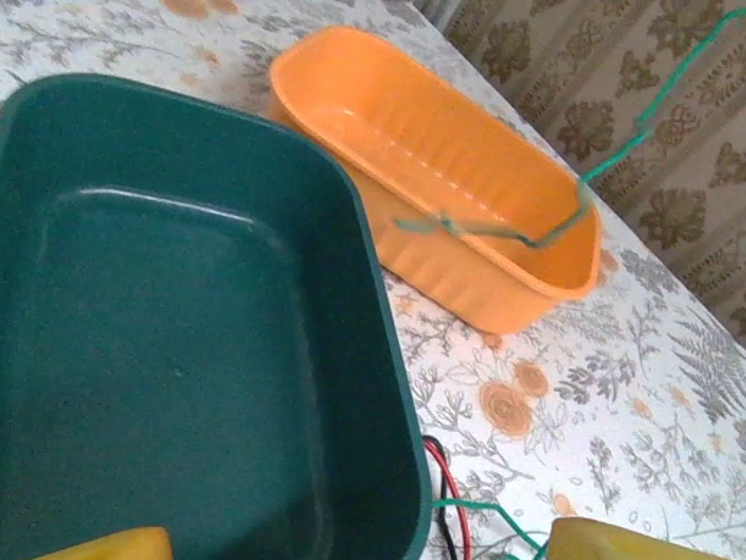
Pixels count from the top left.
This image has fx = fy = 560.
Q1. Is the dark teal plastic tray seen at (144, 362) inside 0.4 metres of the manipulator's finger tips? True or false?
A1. True.

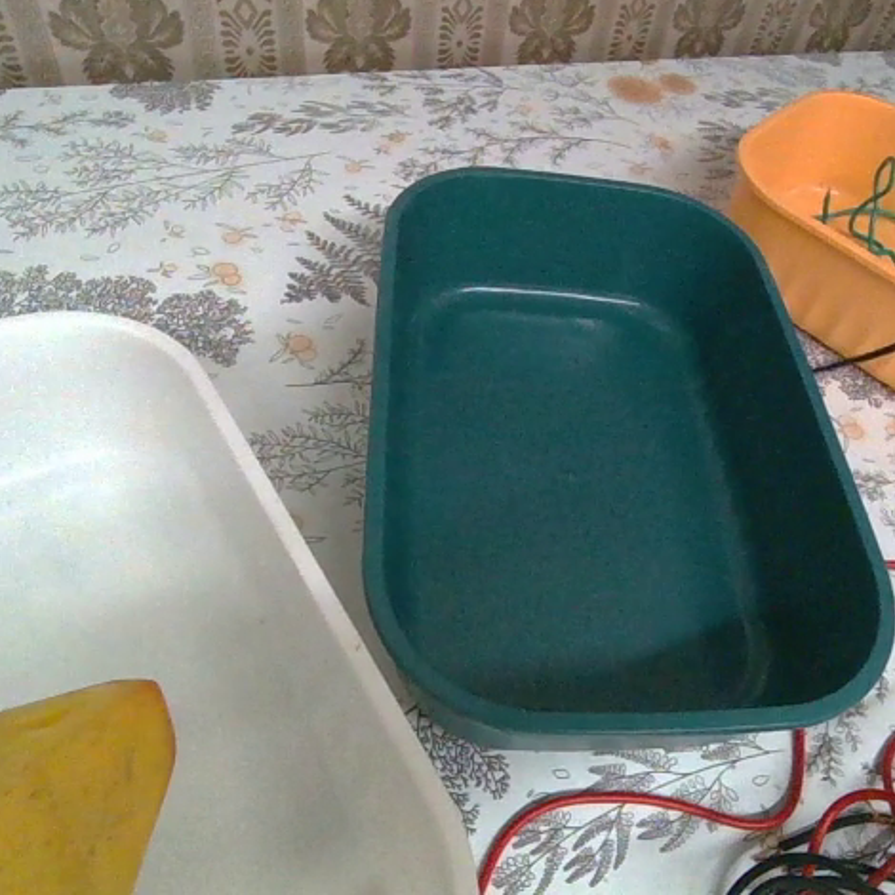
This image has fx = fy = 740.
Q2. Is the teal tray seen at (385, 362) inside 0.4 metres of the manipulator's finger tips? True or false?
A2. True.

